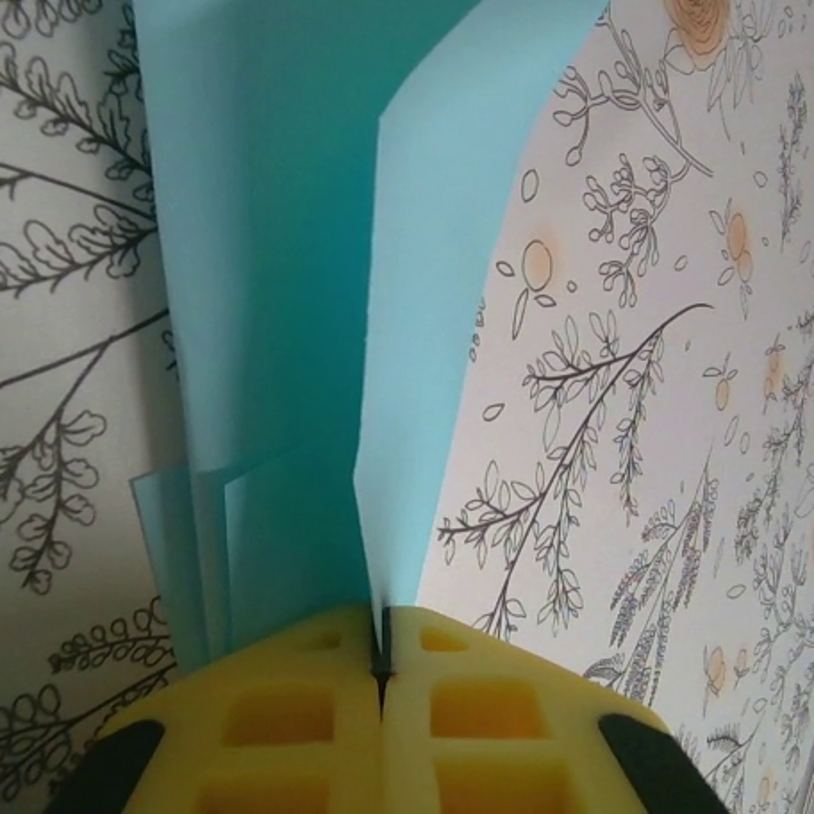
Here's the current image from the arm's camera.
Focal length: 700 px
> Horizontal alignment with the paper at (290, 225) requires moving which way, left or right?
That's left.
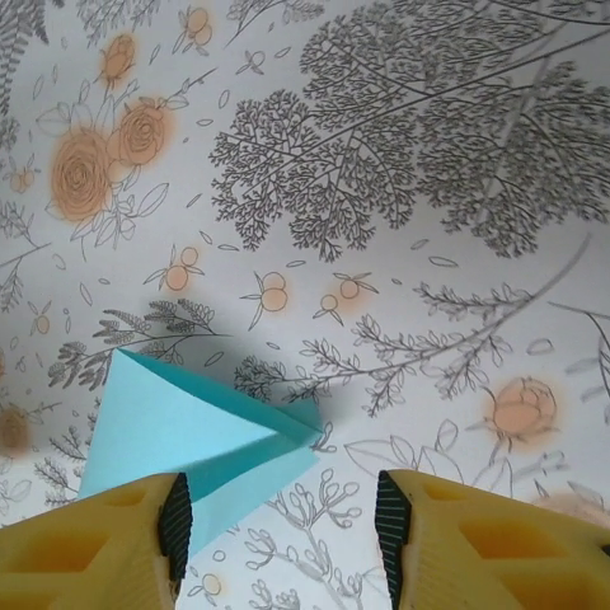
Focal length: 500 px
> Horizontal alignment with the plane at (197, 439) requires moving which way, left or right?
That's left.
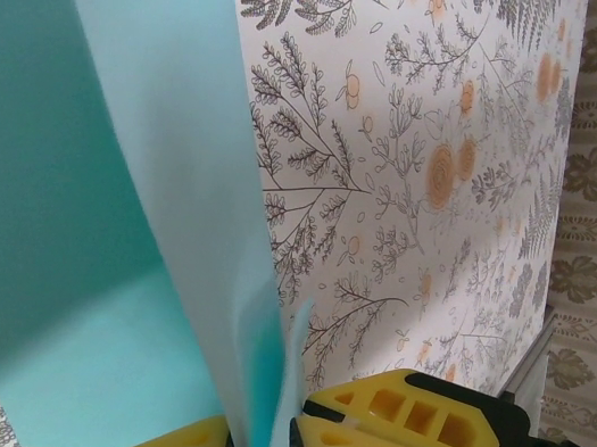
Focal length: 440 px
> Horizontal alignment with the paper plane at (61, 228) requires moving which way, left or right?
That's left.
